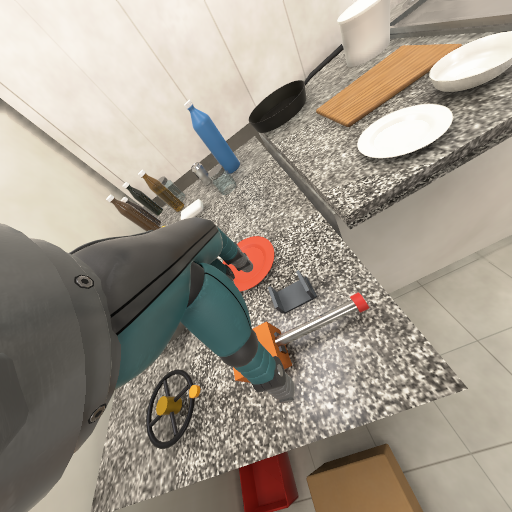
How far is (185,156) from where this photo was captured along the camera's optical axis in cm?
122.9

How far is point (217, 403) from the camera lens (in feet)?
1.521

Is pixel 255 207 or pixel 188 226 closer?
pixel 188 226

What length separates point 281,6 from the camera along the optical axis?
2.970ft

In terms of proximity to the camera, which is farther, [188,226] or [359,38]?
[359,38]

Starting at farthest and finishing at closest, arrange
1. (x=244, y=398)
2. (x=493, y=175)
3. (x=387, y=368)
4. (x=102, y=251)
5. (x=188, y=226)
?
(x=493, y=175), (x=244, y=398), (x=387, y=368), (x=188, y=226), (x=102, y=251)

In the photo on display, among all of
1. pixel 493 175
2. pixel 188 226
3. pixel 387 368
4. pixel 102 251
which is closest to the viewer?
pixel 102 251

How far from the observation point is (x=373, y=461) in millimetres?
677

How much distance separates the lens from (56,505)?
48.8 cm

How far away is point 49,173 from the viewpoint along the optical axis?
3.109 ft

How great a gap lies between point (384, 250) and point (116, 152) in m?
1.443

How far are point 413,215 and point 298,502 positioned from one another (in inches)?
51.13

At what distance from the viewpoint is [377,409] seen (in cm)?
32.6

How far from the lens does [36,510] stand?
0.462 m

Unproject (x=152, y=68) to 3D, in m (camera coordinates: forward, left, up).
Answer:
(0.940, 0.483, 0.875)

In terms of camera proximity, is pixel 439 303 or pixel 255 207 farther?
pixel 439 303

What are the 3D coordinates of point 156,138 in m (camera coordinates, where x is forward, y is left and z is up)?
(1.131, 0.558, 0.659)

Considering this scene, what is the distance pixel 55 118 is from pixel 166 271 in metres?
1.469

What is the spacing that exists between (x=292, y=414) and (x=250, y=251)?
43.4 centimetres

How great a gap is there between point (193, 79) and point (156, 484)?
1487mm

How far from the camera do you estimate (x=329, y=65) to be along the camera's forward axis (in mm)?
1027

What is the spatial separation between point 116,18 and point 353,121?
1.042 metres

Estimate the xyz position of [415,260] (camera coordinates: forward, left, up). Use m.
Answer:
(0.910, -0.720, -0.020)
